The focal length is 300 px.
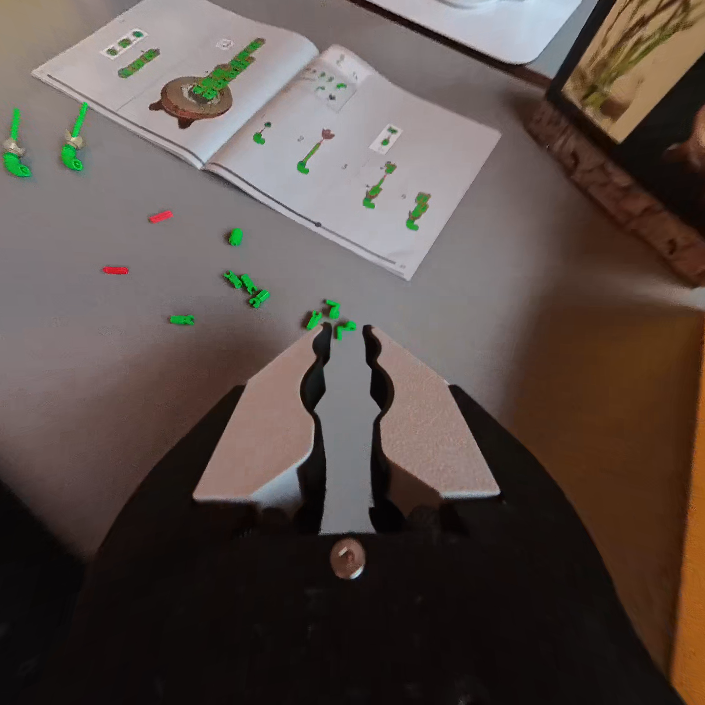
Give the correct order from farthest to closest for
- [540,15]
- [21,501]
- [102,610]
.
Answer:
[540,15] > [21,501] > [102,610]

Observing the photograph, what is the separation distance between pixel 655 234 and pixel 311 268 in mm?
255

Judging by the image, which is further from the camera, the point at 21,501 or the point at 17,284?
the point at 17,284

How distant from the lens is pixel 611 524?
0.552 ft

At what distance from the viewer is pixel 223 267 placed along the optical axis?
215mm

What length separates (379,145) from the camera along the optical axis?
0.834 ft

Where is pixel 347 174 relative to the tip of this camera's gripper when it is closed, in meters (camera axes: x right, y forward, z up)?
(-0.003, 0.090, 0.133)

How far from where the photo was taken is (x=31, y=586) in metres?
0.14

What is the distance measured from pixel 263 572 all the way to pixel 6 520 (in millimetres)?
202

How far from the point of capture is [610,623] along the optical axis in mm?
46

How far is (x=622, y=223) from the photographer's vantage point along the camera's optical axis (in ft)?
0.75

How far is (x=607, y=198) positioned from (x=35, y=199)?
1.456 ft

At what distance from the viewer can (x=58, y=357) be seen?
19.1 cm

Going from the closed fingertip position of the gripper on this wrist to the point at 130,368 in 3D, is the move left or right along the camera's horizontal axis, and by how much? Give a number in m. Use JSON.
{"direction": "left", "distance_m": 0.141}

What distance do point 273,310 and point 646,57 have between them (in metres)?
0.28

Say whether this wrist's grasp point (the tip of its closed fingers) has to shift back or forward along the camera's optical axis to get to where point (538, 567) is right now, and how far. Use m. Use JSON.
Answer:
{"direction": "back", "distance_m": 0.101}

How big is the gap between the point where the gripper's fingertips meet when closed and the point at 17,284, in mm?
240

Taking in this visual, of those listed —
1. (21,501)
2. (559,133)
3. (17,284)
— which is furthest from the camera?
(559,133)

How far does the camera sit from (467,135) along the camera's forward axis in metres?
0.26

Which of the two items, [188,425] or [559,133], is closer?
[188,425]

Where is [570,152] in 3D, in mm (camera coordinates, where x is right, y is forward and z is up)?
(177, 240, 163)

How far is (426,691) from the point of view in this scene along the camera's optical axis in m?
0.04

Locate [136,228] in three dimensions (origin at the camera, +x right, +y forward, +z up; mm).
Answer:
(-162, 222, 93)

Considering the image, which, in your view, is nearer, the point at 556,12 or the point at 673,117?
the point at 673,117

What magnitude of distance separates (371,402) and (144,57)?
38.3 centimetres

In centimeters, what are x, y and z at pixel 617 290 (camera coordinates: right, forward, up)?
(19.4, 21.6, 4.5)

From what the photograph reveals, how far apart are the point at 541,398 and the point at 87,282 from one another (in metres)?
0.32
